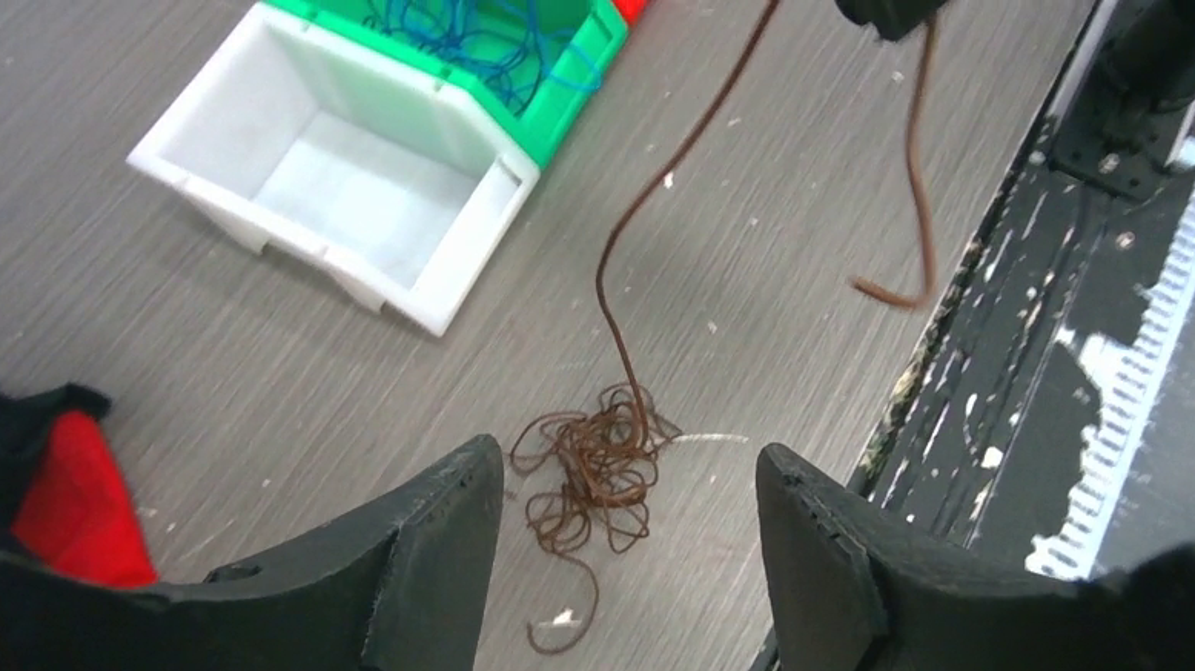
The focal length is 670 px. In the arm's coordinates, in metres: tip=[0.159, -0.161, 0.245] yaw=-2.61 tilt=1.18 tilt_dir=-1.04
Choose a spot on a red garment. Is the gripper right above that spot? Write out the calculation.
Red garment: pixel (74, 525)
Spot straight below the gripper: (628, 532)
Gap right in the image ≈ -0.304 m
Gap up in the image ≈ 0.001 m
Image right, in the arm's axes = (cos(yaw), sin(yaw)) = (cos(-2.61), sin(-2.61)) = (-0.862, -0.507)
Image up, in the arm's axes = (-sin(yaw), cos(yaw)) = (0.507, -0.862)
Move = gap right · image right + gap up · image up = -0.304 · (-0.862, -0.507) + 0.001 · (0.507, -0.862) = (0.263, 0.153) m
Goal = tip + move = (0.159, -0.161) + (0.263, 0.153) = (0.422, -0.008) m
Distance to move = √(0.263² + 0.153²) = 0.304 m
Lined up (within 0.02 m)? 0.304 ≥ 0.02, so no
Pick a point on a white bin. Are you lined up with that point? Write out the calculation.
White bin: pixel (341, 157)
Spot straight below the gripper: (628, 532)
Gap right in the image ≈ -0.191 m
Gap up in the image ≈ 0.243 m
Image right, in the arm's axes = (cos(yaw), sin(yaw)) = (cos(-2.61), sin(-2.61)) = (-0.862, -0.507)
Image up, in the arm's axes = (-sin(yaw), cos(yaw)) = (0.507, -0.862)
Move = gap right · image right + gap up · image up = -0.191 · (-0.862, -0.507) + 0.243 · (0.507, -0.862) = (0.288, -0.113) m
Goal = tip + move = (0.159, -0.161) + (0.288, -0.113) = (0.447, -0.274) m
Distance to move = √(0.288² + (-0.113)²) = 0.309 m
Lined up (within 0.02 m)? 0.309 ≥ 0.02, so no
